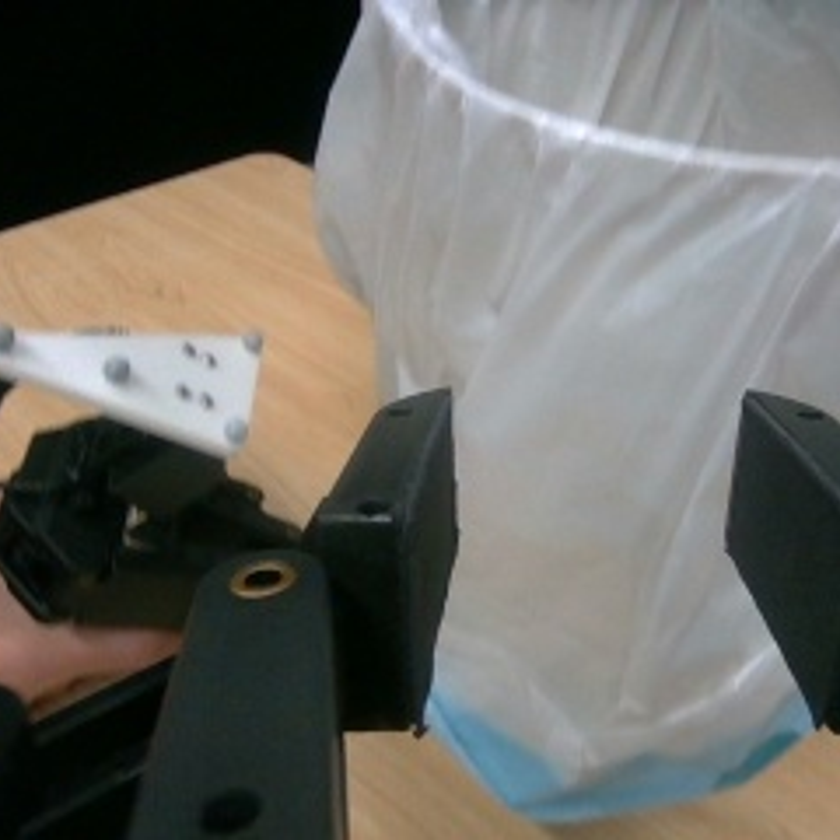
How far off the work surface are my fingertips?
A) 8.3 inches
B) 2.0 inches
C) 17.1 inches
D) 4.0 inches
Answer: A) 8.3 inches
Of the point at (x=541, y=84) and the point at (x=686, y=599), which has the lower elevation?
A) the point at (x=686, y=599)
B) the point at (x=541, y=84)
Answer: A) the point at (x=686, y=599)
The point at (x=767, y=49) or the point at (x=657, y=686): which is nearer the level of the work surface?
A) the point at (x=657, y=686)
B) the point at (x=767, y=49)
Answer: A) the point at (x=657, y=686)
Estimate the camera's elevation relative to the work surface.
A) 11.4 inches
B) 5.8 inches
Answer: A) 11.4 inches
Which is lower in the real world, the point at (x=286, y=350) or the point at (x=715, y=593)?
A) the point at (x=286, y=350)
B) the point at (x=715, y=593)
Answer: A) the point at (x=286, y=350)
